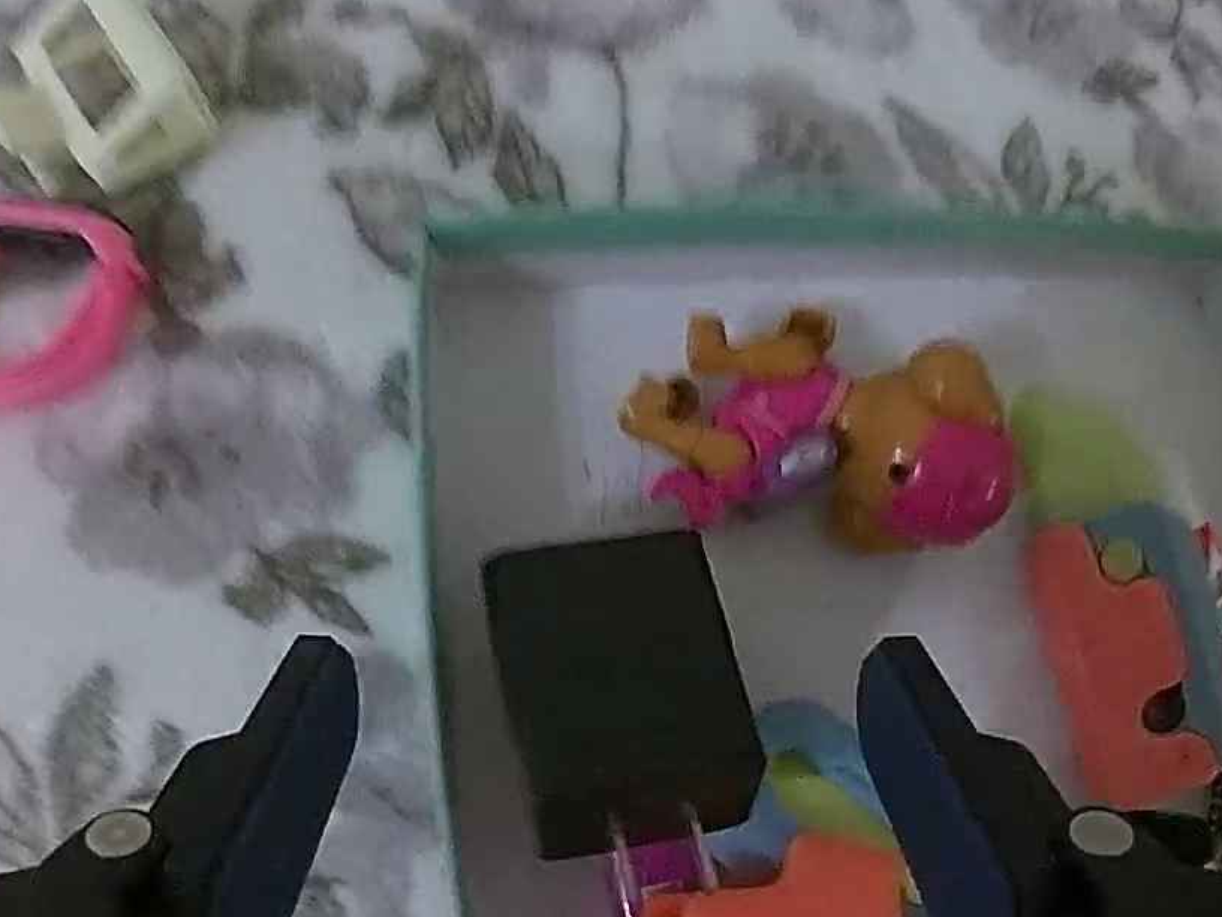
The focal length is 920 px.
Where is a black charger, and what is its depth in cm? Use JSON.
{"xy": [620, 689], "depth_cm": 14.5}
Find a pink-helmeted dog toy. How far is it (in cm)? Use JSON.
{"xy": [831, 438], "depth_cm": 18.0}
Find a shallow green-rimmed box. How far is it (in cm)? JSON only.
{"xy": [846, 238], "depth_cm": 20.4}
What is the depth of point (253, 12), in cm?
22.2
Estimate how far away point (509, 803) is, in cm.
17.4
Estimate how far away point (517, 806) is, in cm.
17.4
